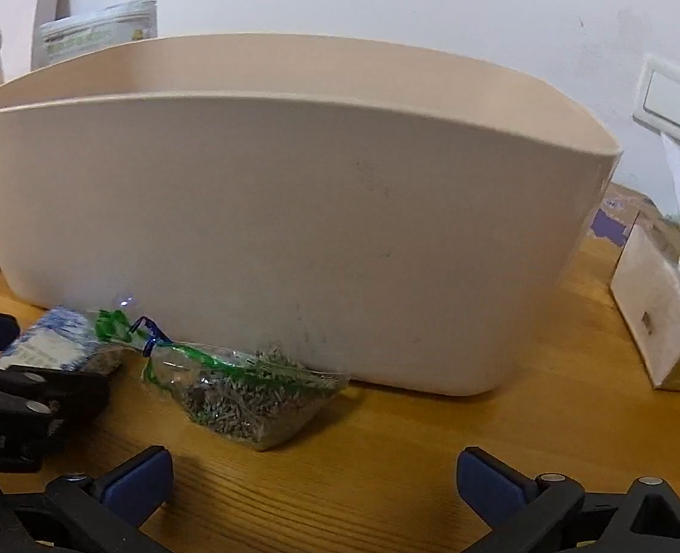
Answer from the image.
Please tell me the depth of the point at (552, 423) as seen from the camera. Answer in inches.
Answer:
7.1 in.
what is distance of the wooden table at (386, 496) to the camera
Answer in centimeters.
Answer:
14.7 cm.
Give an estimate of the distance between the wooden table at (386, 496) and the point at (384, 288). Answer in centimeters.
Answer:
7.4 cm.
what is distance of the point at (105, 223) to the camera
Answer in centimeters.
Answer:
14.7 cm.
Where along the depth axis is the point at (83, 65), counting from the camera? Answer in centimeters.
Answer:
25.1 cm.
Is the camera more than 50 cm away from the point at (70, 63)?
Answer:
No.
